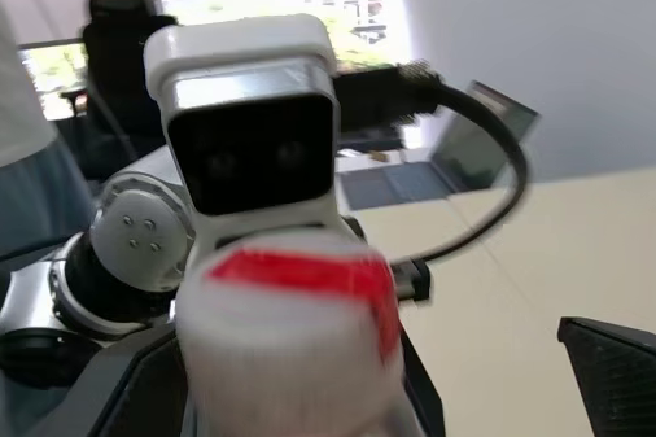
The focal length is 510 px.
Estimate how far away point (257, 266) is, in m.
0.090
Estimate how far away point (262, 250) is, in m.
0.093
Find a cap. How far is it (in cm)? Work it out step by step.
Location: (292, 306)
Opposite edges: (186, 363), (400, 324)
Apparent span = sqrt((400 - 186)^2 + (363 - 324)^2) = 218 px
Actual span ≈ 3.7 cm
Distance = focal length * actual span / apparent span = 510 * 3.7 / 218 = 8.7 cm
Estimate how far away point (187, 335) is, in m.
0.085
